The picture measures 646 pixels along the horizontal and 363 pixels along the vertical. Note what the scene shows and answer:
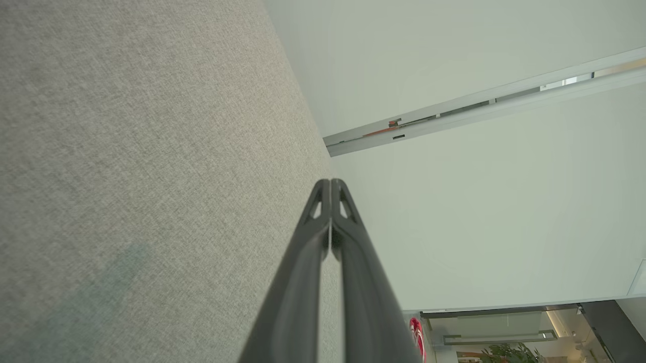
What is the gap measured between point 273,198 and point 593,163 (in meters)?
0.891

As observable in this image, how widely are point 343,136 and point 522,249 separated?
781 mm

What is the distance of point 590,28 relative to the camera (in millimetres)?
506

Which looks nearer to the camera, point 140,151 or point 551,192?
point 140,151

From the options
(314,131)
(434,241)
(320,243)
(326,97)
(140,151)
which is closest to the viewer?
(320,243)

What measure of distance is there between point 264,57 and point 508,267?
1136 millimetres

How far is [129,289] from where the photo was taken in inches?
5.00

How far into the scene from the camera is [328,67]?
25.75 inches

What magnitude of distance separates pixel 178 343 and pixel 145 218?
7.9 centimetres

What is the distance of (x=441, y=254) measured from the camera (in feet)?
3.139

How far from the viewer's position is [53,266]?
0.335 ft

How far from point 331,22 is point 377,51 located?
0.134 m

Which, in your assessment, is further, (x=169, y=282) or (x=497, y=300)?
(x=497, y=300)

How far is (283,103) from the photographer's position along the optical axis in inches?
12.67

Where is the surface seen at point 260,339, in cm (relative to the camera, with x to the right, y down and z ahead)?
(-1.3, 3.4, 4.9)

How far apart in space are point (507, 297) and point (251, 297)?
126.1cm

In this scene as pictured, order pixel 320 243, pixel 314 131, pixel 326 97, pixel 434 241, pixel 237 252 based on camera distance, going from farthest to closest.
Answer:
pixel 434 241 > pixel 326 97 > pixel 314 131 > pixel 237 252 > pixel 320 243

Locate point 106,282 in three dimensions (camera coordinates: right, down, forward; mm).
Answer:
(-110, 55, 119)

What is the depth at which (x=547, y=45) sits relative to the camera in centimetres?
54.0

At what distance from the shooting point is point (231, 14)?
259 mm

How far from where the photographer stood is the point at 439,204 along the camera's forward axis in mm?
830

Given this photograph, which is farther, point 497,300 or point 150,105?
point 497,300

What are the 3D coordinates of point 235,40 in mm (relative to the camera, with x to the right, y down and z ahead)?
(-92, -139, 254)
